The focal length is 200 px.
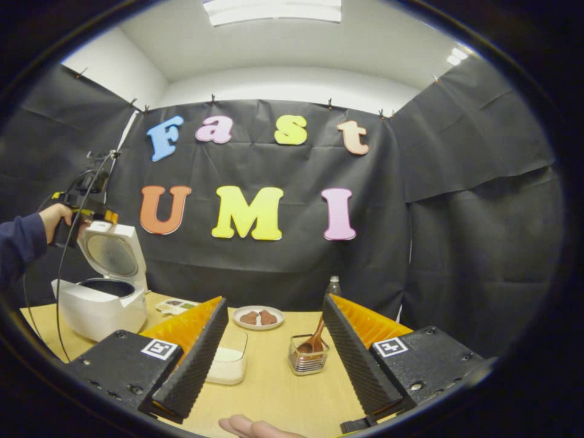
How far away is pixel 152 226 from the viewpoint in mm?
829

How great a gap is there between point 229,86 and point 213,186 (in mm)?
1307

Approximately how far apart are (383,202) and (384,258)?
34.9cm

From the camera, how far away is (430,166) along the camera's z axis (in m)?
0.804

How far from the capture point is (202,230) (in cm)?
89.0

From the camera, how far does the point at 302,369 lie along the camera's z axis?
1.014 feet

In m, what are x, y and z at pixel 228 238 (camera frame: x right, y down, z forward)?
(-0.307, 0.106, 0.905)

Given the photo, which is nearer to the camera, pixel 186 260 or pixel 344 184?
pixel 186 260

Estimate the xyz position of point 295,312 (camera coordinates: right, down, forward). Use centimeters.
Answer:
(2.6, 44.9, 73.7)

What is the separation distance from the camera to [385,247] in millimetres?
956

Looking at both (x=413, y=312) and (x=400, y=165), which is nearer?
(x=413, y=312)

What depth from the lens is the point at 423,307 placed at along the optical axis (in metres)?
0.716

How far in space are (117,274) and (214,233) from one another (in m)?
0.528

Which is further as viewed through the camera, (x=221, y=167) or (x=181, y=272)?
(x=221, y=167)

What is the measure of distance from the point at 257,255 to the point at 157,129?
1097 mm

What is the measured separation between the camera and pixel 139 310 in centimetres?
35.3

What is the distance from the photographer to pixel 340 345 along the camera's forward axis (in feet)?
0.318
